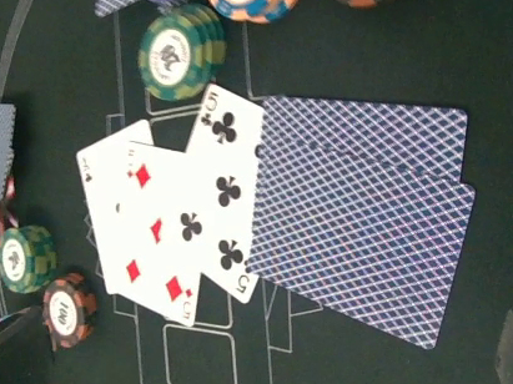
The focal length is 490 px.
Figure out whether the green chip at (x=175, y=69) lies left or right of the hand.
In this image, the green chip at (x=175, y=69) sits on the gripper's left.

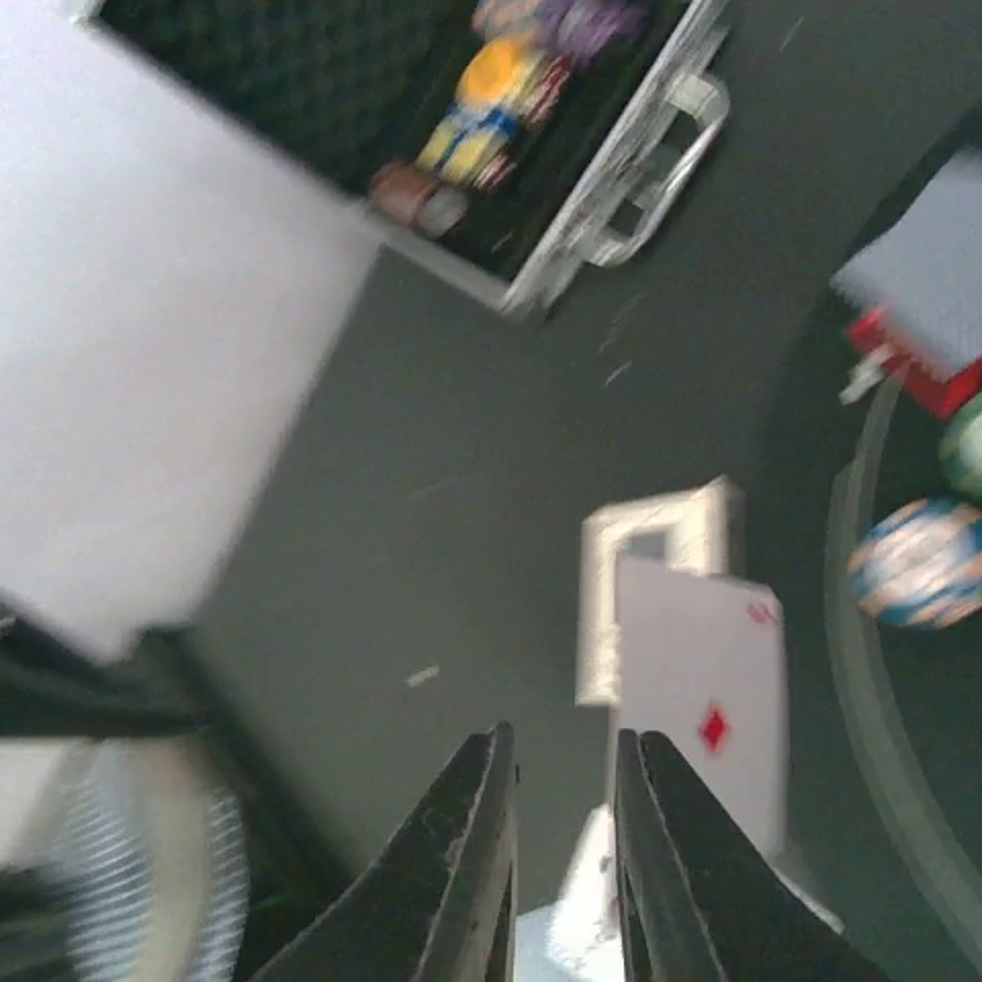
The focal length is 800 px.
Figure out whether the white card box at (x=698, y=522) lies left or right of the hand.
In this image, the white card box at (x=698, y=522) sits on the gripper's right.

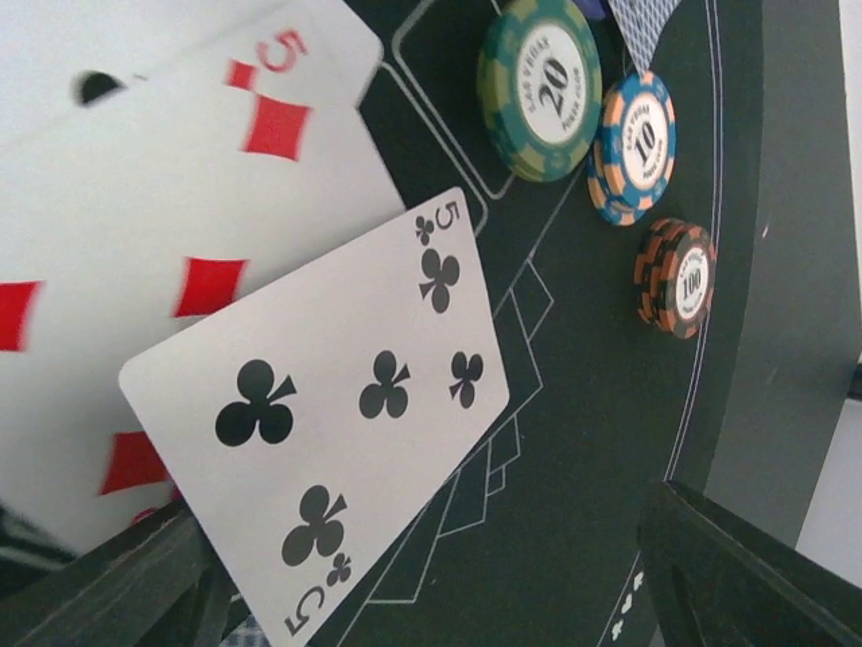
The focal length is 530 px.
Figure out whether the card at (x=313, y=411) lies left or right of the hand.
In this image, the card at (x=313, y=411) sits on the gripper's left.

